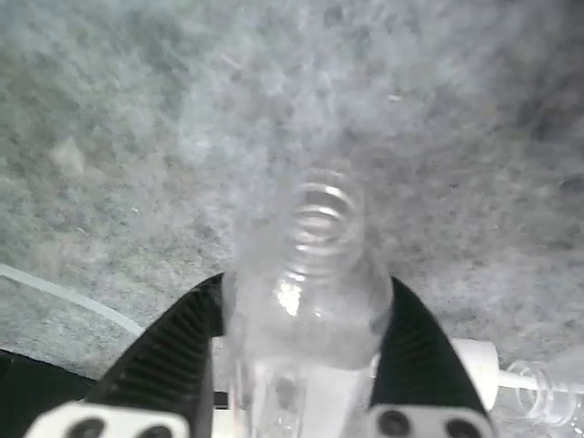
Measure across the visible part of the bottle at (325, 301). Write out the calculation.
Real size ≈ 4.8 cm
Opposite edges: (224, 305), (391, 300)
Size in pixels = √((391 − 224)² + (305 − 300)²) = 167 px
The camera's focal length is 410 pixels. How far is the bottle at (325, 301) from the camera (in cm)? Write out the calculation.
Depth = focal length × real size ÷ size in pixels = 410 × 4.8 ÷ 167 = 11.8 cm
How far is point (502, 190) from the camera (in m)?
0.105
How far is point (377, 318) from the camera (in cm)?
11.3
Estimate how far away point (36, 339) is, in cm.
18.9
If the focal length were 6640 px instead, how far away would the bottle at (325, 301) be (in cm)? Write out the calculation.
Depth = focal length × real size ÷ size in pixels = 6640 × 4.8 ÷ 167 = 190.9 cm
